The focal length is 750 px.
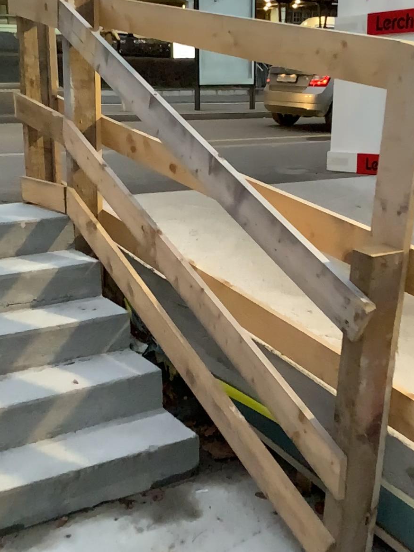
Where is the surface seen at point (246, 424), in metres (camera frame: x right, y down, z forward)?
(0.14, 0.52, 2.65)

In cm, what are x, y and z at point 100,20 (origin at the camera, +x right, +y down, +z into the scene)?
(-43, -105, 309)

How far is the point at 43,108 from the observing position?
3.87 meters

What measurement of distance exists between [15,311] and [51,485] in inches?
33.0

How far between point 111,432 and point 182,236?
1.14 m

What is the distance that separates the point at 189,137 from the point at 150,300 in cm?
79

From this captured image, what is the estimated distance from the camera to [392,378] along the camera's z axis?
246 cm

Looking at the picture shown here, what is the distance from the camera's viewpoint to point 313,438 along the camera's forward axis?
2199 mm

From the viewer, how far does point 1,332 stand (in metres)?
2.97

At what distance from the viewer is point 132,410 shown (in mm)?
2996

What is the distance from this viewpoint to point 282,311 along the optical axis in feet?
9.23

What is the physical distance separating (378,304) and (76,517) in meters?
1.30

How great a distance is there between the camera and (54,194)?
3883mm

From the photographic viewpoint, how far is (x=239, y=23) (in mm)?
2542

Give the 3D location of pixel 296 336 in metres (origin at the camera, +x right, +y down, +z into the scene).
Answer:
(0.31, 0.21, 2.60)

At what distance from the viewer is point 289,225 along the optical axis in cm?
231

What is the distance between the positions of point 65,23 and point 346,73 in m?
1.55
